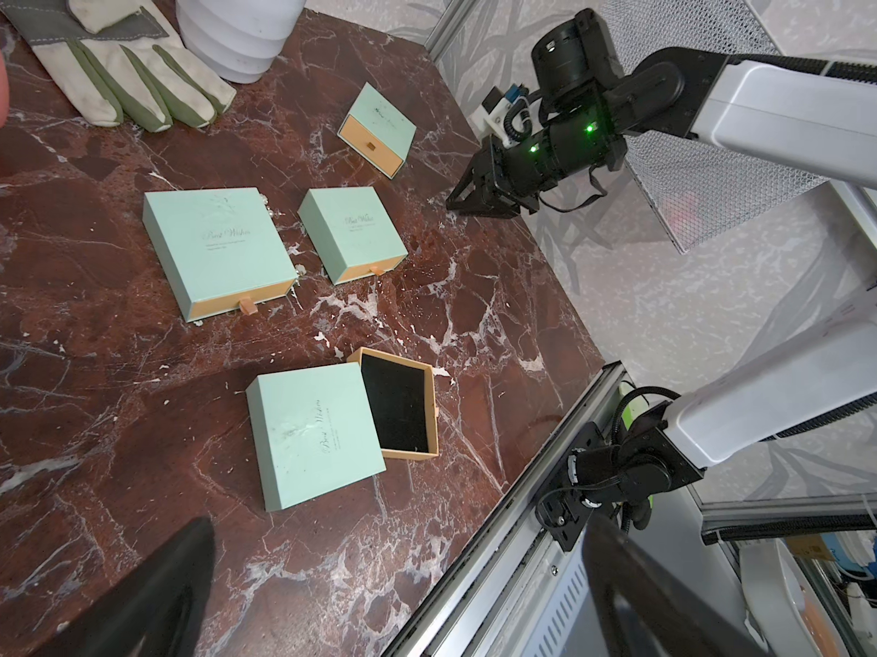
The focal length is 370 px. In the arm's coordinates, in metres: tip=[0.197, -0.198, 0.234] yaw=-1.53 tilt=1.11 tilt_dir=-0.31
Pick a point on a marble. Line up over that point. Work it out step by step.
Marble: pixel (62, 425)
Going straight down, the gripper lands at: (215, 553)
Gap right in the image ≈ -0.106 m
Gap up in the image ≈ 0.065 m
Image right, in the arm's axes = (cos(yaw), sin(yaw)) = (cos(-1.53), sin(-1.53)) = (0.041, -0.999)
Image up, in the arm's axes = (-sin(yaw), cos(yaw)) = (0.999, 0.041)
Move = gap right × image right + gap up × image up = -0.106 × (0.041, -0.999) + 0.065 × (0.999, 0.041) = (0.061, 0.109) m
Target = tip + move = (0.197, -0.198) + (0.061, 0.109) = (0.258, -0.089) m
Distance to move = √(0.061² + 0.109²) = 0.125 m
Already lined up (within 0.02 m)? 0.125 ≥ 0.02, so no
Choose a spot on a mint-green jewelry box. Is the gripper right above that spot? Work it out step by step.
Mint-green jewelry box: pixel (318, 450)
Going straight down, the gripper lands at: (215, 553)
Gap right in the image ≈ 0.053 m
Gap up in the image ≈ 0.065 m
Image right, in the arm's axes = (cos(yaw), sin(yaw)) = (cos(-1.53), sin(-1.53)) = (0.041, -0.999)
Image up, in the arm's axes = (-sin(yaw), cos(yaw)) = (0.999, 0.041)
Move = gap right × image right + gap up × image up = 0.053 × (0.041, -0.999) + 0.065 × (0.999, 0.041) = (0.067, -0.050) m
Target = tip + move = (0.197, -0.198) + (0.067, -0.050) = (0.264, -0.248) m
Distance to move = √(0.067² + (-0.050)²) = 0.084 m
Lined up (within 0.02 m)? 0.084 ≥ 0.02, so no
